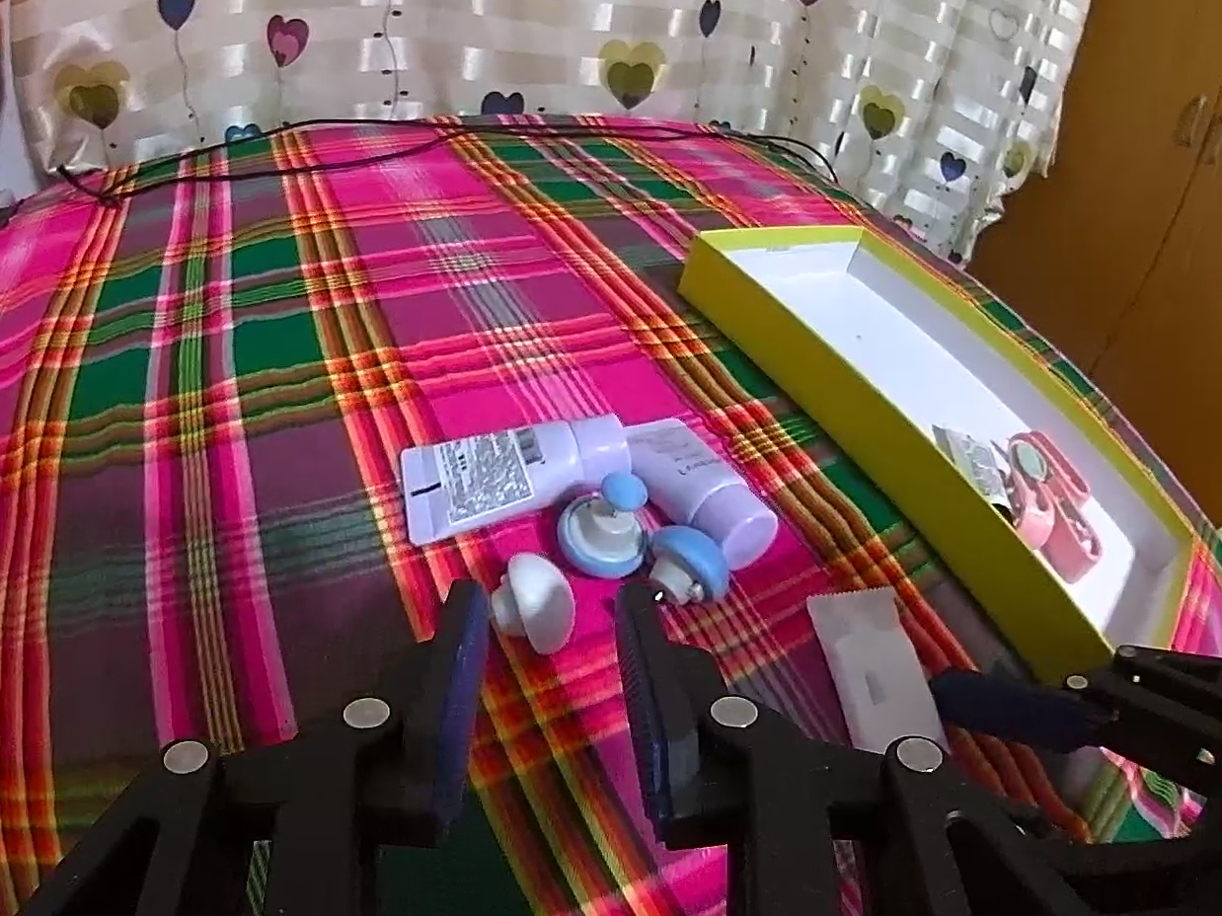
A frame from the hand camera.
1. Find the distance between the white sachet seen at (874, 664) and the camera. Use mm.
about 157 millimeters
2. The white round knob seen at (533, 600) width, in mm?
about 22 millimeters
3. Next, the distance between the white sachet seen at (874, 664) and the yellow-rimmed white tray seen at (888, 442). Use mm.
about 88 millimeters
4. What's the range from the camera to the white round knob seen at (533, 600), in mm?
about 142 millimeters
